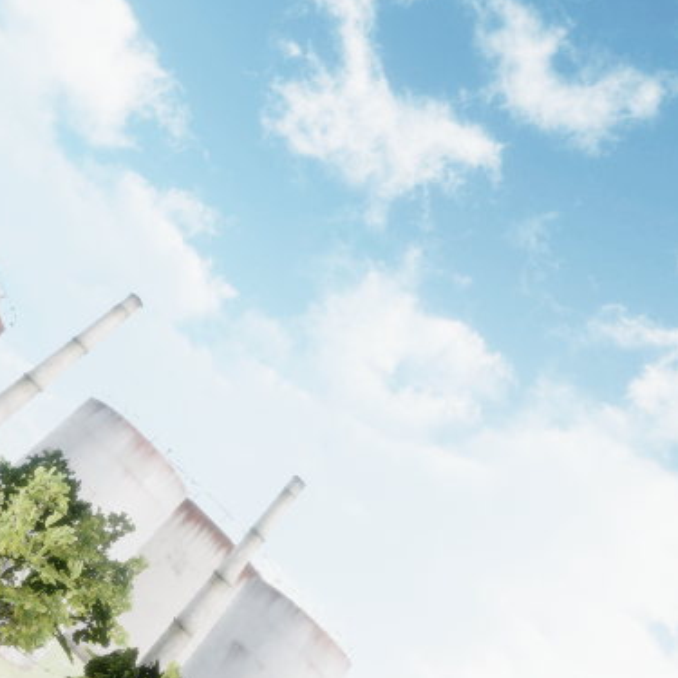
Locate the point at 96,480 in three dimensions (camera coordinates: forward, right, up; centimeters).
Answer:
(4820, -1988, -1120)

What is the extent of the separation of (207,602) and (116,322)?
84.4ft

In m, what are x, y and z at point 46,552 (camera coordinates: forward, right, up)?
(21.24, -10.48, -7.45)

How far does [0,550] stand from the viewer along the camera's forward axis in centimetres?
2187

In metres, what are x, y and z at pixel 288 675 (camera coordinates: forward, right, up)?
(55.25, -4.69, -29.81)

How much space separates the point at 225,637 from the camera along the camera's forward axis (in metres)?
57.5

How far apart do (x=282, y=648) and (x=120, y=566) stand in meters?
34.7

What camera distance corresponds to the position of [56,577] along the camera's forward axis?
799 inches

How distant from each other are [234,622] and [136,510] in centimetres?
1677

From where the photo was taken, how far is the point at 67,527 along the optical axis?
2136 cm

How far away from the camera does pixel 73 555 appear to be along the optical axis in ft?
69.8

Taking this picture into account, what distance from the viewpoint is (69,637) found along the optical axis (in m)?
79.3

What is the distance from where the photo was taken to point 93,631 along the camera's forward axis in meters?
22.7

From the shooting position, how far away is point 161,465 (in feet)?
168

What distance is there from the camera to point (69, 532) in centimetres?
2167
